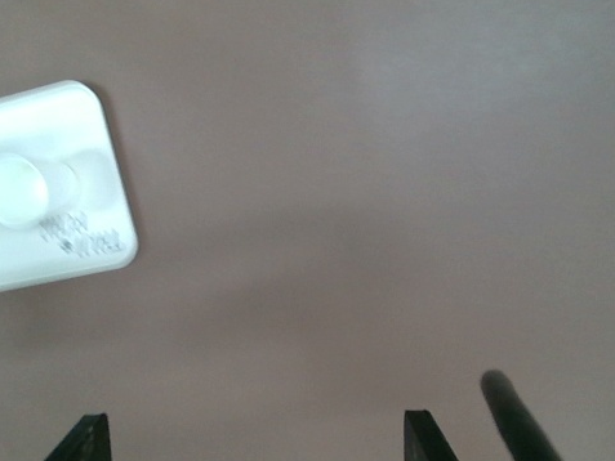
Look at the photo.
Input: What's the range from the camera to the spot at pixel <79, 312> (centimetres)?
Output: ~61.8 cm
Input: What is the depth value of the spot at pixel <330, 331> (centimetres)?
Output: ~58.4 cm
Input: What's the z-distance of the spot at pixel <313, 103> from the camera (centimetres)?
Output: ~54.2 cm
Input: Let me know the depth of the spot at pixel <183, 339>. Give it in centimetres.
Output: ~60.7 cm
